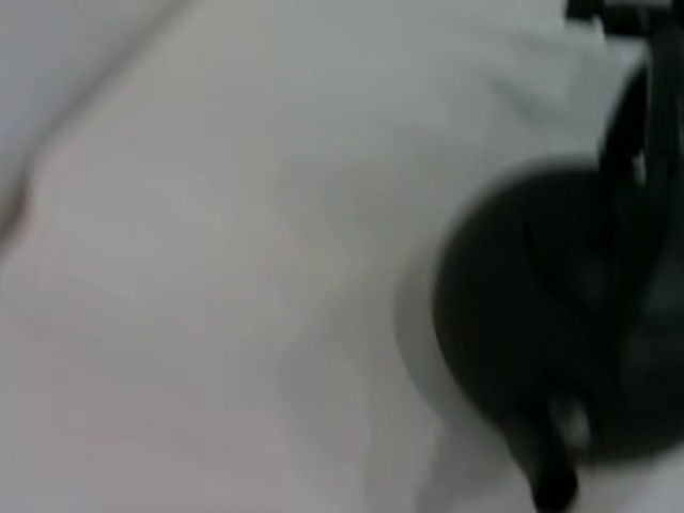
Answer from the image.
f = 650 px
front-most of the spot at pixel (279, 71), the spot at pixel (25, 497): The spot at pixel (25, 497)
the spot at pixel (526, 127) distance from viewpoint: 15.0 in
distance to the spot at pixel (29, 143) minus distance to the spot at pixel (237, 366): 2.9 in
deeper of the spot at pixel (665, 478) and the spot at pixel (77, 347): The spot at pixel (77, 347)
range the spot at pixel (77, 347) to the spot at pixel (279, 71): 8.3 in
